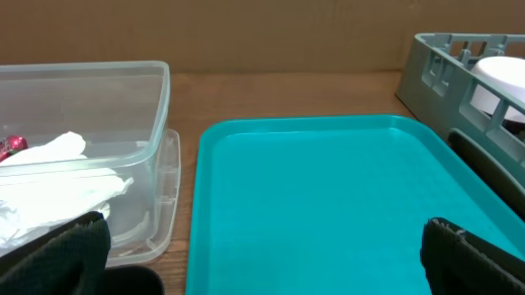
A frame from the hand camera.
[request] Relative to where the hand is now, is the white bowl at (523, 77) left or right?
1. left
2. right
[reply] 2
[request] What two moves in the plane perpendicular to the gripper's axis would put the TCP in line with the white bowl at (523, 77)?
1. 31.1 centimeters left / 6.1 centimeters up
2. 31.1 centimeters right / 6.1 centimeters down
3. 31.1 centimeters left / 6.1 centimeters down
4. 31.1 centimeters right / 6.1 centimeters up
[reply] 2
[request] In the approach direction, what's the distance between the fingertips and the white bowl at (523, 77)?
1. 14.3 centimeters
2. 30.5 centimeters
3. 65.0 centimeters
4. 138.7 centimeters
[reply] 2
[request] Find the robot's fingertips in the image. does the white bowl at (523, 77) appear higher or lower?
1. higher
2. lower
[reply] 1
